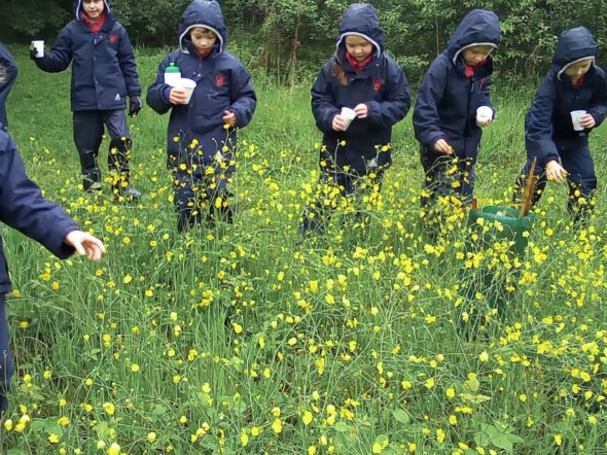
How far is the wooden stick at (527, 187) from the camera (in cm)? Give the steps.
Edge pixels: (535, 157), (522, 217)
Real size ≈ 35.1 cm
Size in pixels = √((535 − 522)² + (217 − 157)²) = 61 px
Focal length ≈ 690 px
Distance from the camera = focal length × real size / size in pixels = 690 × 35.1 / 61 = 397.0 cm
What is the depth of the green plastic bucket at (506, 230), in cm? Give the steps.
Edge pixels: (471, 211), (527, 247)
Real size ≈ 35.7 cm
Size in pixels = √((527 − 471)² + (247 − 211)²) = 67 px
Distance from the camera = focal length × real size / size in pixels = 690 × 35.7 / 67 = 367.7 cm
